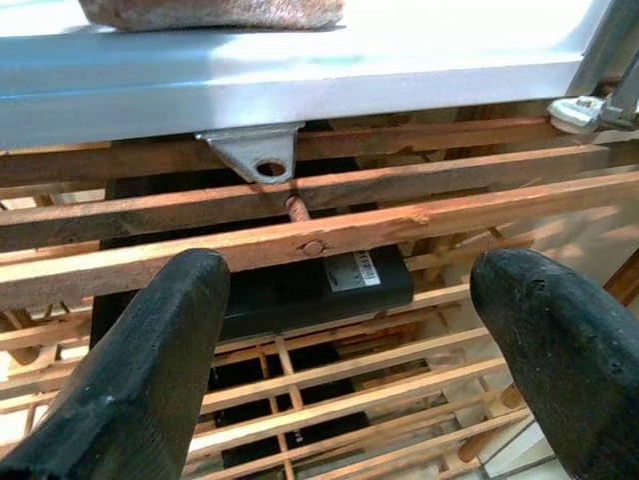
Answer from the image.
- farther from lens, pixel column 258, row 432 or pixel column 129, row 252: Pixel column 258, row 432.
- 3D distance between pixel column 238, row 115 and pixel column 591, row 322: 0.157 m.
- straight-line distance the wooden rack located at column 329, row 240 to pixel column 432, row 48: 0.112 m.
